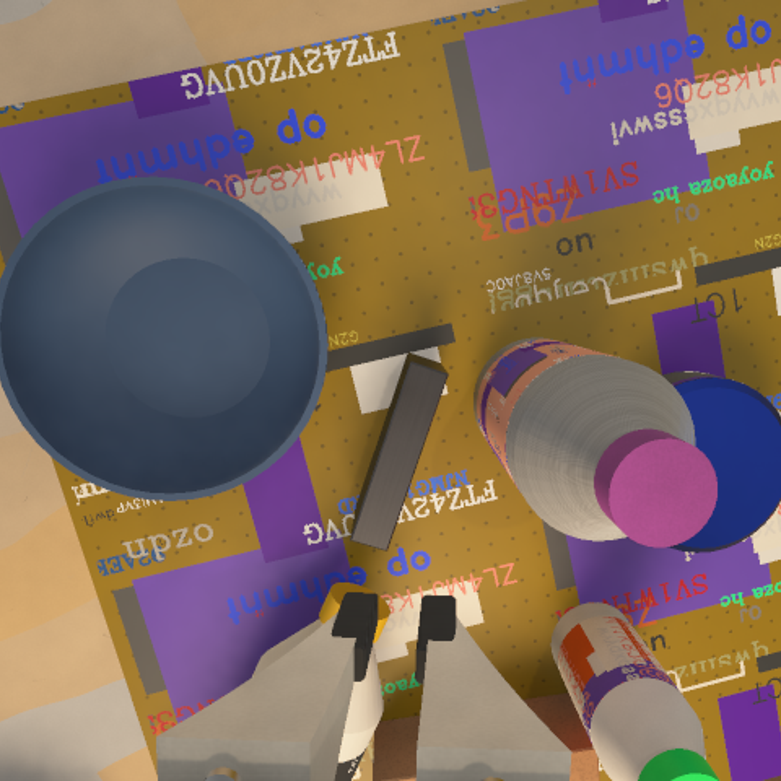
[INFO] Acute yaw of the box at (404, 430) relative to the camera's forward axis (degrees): 18°
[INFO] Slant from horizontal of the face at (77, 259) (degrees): 44°
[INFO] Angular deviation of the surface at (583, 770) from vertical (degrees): 90°
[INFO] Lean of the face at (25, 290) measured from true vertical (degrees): 17°
